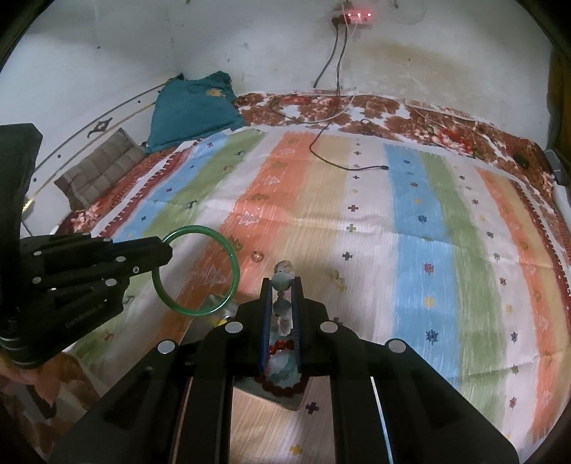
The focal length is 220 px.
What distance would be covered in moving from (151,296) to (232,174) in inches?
13.52

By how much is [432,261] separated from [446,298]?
0.07m

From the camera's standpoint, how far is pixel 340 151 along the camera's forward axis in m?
0.56

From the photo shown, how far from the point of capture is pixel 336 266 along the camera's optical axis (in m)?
0.32

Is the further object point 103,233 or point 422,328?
point 103,233

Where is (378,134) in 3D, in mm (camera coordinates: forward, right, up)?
(636, 312, 331)

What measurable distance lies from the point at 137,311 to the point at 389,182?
1.843 feet

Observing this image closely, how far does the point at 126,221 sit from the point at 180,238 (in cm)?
21.4

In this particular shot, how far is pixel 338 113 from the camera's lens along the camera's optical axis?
0.74m

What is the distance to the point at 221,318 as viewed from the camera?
255mm

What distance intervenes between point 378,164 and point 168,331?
56.8 cm

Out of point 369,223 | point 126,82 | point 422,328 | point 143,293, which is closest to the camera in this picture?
point 422,328

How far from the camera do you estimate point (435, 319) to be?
0.24 m

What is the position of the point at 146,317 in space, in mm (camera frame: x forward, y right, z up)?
(272, -214, -129)

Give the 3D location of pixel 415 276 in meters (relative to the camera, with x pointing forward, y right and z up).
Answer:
(0.290, 0.201, -0.066)

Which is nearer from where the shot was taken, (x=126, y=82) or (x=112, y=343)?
(x=112, y=343)

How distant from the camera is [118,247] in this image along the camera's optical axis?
123mm

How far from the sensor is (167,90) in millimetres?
830

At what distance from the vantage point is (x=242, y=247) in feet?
1.18

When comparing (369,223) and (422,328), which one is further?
(369,223)

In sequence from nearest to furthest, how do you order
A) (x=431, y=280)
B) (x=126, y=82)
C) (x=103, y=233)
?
(x=431, y=280), (x=103, y=233), (x=126, y=82)

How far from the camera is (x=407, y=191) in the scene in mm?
426

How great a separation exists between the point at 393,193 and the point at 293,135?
37.9 centimetres
